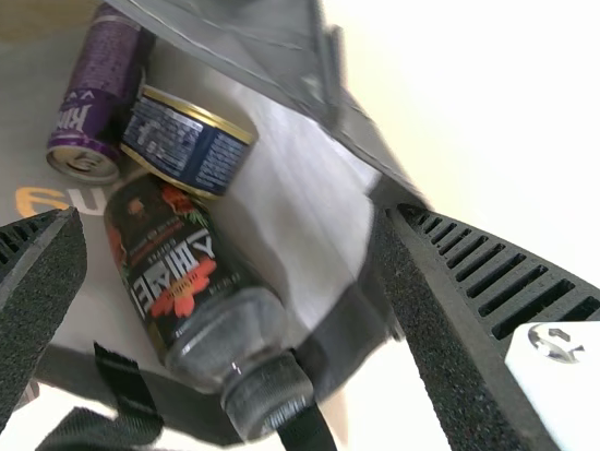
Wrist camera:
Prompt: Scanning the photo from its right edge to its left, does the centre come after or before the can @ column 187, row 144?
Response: Before

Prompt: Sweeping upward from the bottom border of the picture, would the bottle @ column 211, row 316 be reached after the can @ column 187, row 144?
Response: No

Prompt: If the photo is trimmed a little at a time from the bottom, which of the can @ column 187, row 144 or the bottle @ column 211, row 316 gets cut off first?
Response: The bottle

